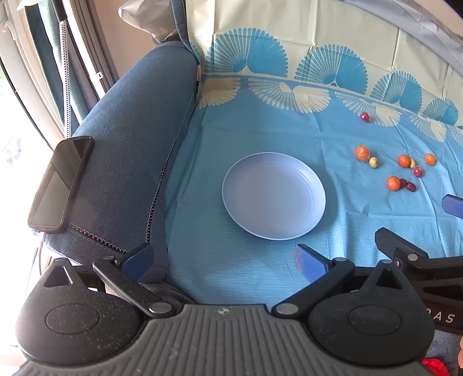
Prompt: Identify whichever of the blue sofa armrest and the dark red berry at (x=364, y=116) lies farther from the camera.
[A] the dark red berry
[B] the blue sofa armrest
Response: A

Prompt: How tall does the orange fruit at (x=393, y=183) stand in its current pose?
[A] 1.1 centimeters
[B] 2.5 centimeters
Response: B

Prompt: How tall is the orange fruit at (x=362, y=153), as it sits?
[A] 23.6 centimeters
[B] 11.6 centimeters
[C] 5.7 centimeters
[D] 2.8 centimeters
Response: D

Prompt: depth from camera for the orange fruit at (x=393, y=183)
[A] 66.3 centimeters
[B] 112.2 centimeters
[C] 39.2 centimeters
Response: C

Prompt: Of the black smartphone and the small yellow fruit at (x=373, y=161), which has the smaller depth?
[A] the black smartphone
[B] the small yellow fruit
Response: A

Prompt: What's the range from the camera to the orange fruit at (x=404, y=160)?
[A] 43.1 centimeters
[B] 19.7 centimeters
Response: A

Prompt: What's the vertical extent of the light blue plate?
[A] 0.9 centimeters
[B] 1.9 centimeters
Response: B

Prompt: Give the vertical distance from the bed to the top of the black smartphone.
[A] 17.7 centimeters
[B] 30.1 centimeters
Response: A

